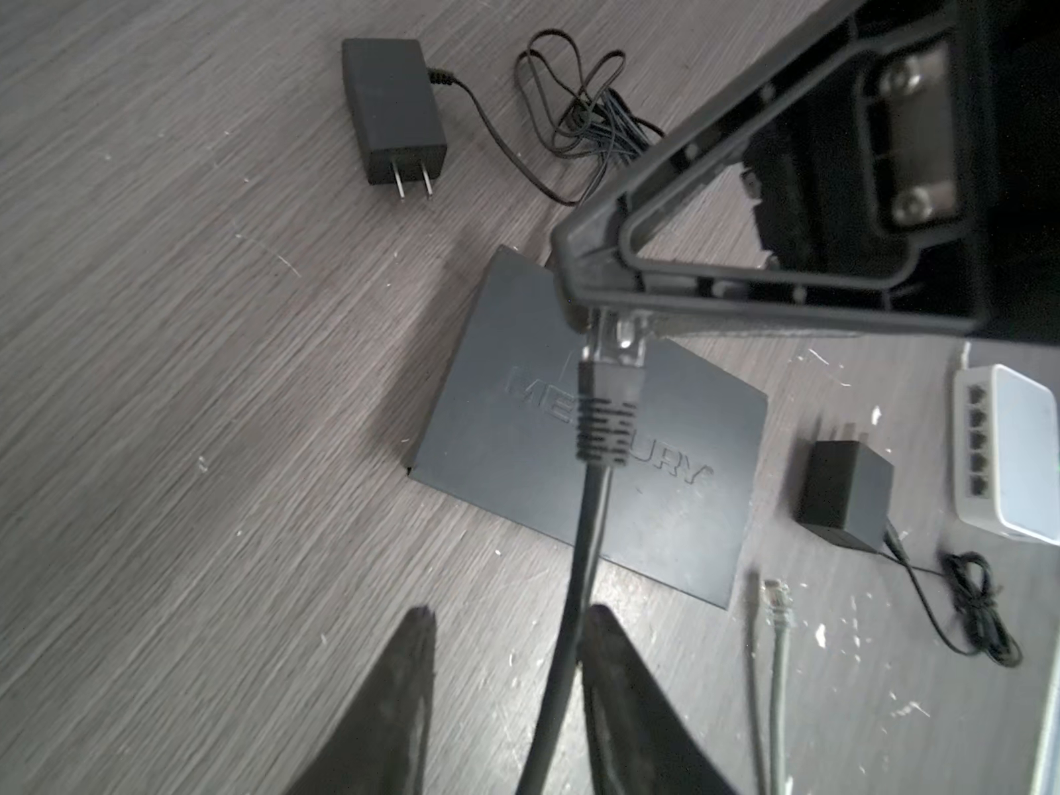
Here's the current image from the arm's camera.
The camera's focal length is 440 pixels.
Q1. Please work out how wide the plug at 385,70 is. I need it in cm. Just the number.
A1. 3.6

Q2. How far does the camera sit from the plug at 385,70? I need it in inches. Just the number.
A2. 7.6

